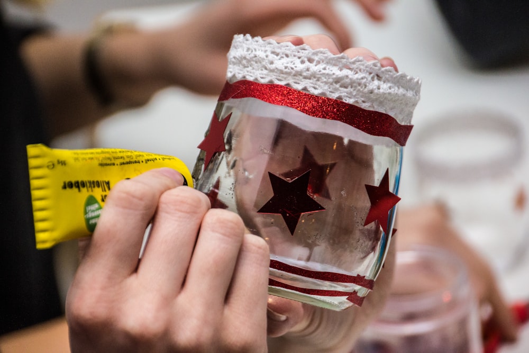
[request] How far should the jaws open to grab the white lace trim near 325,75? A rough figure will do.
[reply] 15 millimetres
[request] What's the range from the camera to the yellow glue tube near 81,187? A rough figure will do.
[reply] 255 millimetres
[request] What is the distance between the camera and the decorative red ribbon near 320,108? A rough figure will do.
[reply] 262 millimetres
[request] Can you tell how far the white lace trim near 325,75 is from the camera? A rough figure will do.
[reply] 258 millimetres
